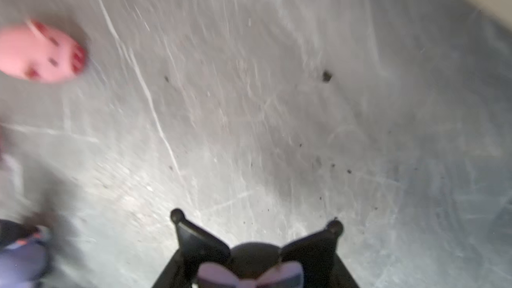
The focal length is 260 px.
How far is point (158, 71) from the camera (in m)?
0.175
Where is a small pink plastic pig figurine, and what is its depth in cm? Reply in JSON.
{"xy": [31, 51], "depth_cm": 15.1}
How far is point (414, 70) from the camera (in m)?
0.172
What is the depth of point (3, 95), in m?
0.177
